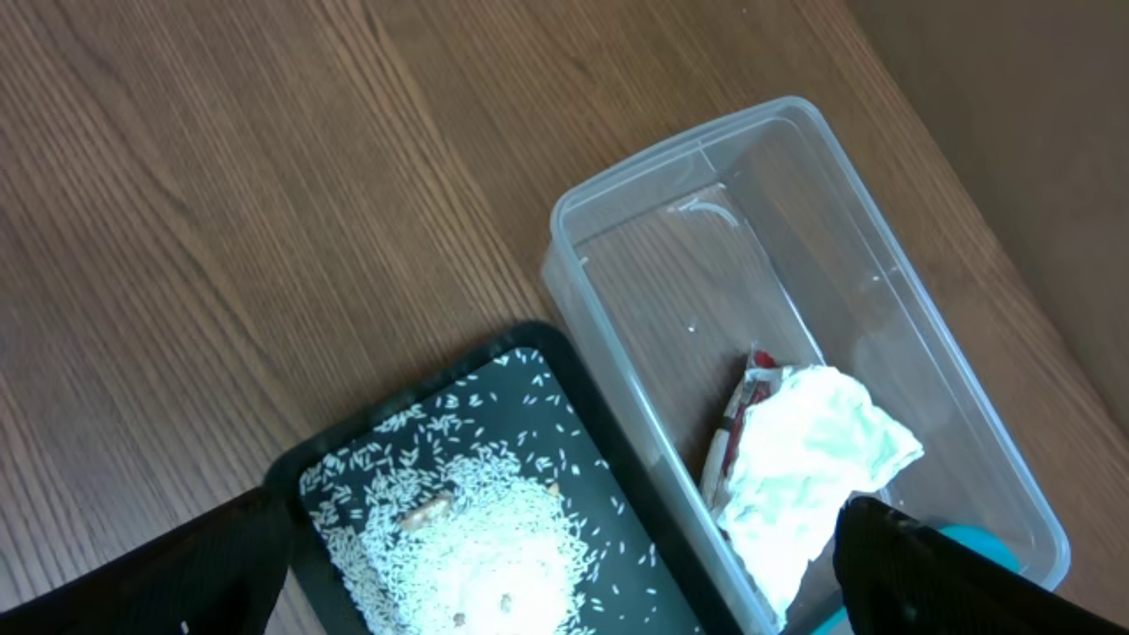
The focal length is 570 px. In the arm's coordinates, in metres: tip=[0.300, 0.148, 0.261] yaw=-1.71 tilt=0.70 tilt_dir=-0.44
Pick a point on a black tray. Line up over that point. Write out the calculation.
Black tray: pixel (535, 336)
Going straight down, the gripper lands at: (460, 462)
Error right in the picture: about 0.044 m
Error up in the picture: about 0.080 m
Picture right, in the arm's axes = (cos(yaw), sin(yaw)) = (cos(-1.71), sin(-1.71)) = (-0.139, -0.990)
Picture up, in the arm's axes = (-sin(yaw), cos(yaw)) = (0.990, -0.139)
Move = error right * picture right + error up * picture up = 0.044 * (-0.139, -0.990) + 0.080 * (0.990, -0.139) = (0.073, -0.055) m
Target = tip + move = (0.300, 0.148) + (0.073, -0.055) = (0.373, 0.093) m
Length of the move = sqrt(0.073^2 + (-0.055)^2) = 0.091 m
Lined up before the move (within 0.02 m)? 0.091 >= 0.02, so no
